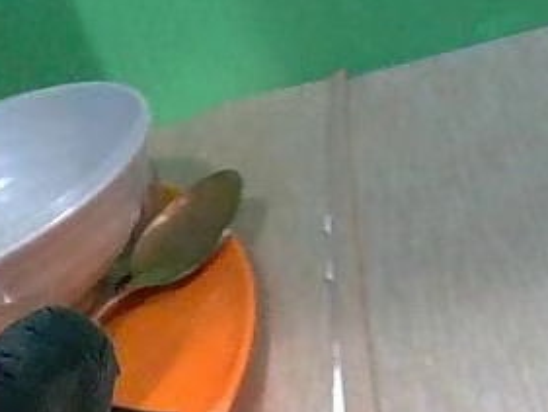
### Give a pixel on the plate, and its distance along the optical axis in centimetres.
(x=162, y=370), 27.5 centimetres

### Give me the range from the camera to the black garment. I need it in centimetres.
Not in this picture.

